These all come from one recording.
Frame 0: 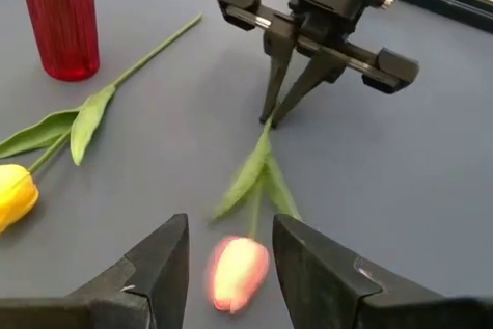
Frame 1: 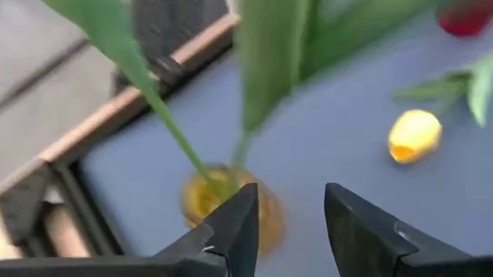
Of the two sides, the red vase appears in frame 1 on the right.
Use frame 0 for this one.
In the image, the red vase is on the left.
